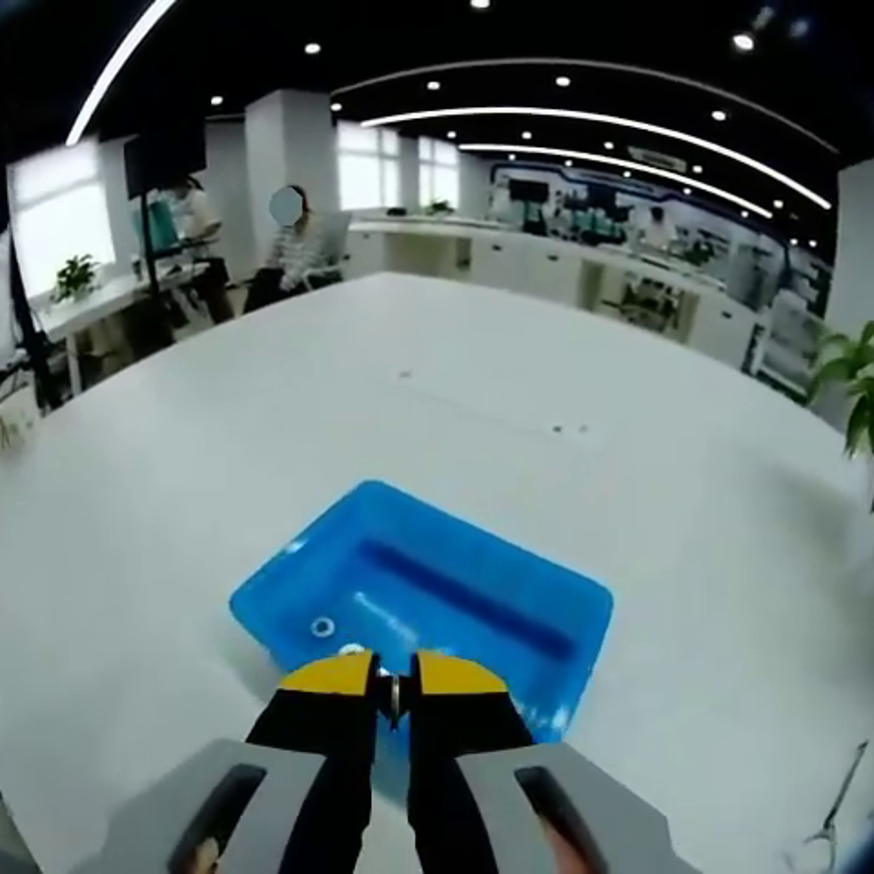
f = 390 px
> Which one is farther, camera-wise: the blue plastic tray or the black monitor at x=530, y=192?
black monitor
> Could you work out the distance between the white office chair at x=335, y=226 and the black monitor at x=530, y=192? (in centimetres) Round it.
366
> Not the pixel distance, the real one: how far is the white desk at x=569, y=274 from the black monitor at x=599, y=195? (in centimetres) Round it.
326
